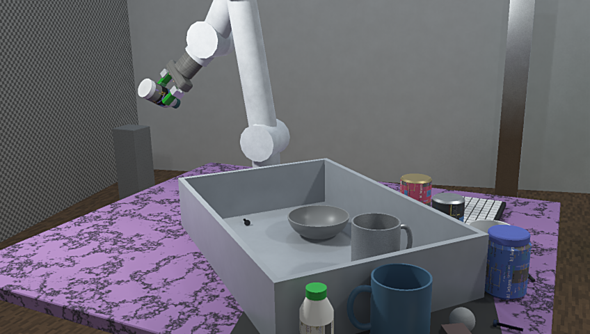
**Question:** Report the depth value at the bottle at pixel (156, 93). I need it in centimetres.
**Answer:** 155.0 cm

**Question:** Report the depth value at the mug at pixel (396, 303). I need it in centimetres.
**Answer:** 79.2 cm

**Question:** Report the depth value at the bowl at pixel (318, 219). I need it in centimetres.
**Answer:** 131.8 cm

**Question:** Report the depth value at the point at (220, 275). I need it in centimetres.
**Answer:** 107.0 cm

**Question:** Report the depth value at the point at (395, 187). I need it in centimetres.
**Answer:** 161.7 cm

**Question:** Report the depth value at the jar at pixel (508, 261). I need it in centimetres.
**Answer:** 94.8 cm

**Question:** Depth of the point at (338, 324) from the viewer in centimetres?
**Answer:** 85.9 cm

